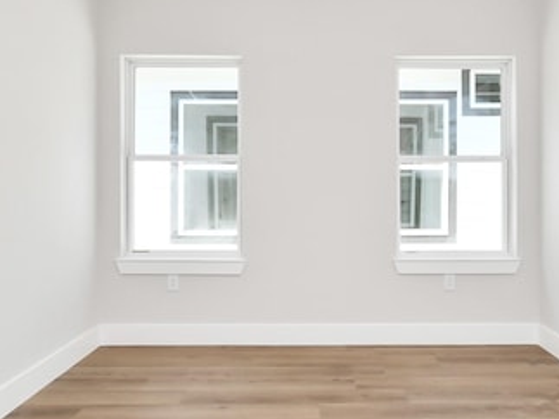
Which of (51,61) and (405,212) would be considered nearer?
(51,61)

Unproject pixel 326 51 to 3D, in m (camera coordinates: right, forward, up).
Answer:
(0.33, 4.29, 1.12)

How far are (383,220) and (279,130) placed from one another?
0.97 metres

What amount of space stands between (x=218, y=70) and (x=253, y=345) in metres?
1.97

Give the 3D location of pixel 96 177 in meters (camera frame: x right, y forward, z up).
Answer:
(-1.27, 4.37, 0.23)

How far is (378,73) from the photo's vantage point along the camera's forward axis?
428cm

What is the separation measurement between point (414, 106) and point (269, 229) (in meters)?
1.38

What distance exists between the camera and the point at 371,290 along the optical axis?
4.36 meters

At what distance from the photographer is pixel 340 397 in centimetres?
329

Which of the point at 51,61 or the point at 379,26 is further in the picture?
the point at 379,26

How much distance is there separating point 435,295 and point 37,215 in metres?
2.64

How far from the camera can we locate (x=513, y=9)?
13.8 feet

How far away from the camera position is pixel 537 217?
4268 mm

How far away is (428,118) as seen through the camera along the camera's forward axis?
4.42 metres

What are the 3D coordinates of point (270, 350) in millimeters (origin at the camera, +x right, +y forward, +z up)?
(-50, 4253, -948)

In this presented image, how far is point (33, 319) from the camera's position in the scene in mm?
3477

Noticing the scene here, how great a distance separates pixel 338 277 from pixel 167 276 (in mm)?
1202

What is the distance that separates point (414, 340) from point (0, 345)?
261 centimetres

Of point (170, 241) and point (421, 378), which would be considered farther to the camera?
point (170, 241)

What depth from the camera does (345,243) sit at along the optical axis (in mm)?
4352

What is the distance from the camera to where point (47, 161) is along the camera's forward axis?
3.57 meters
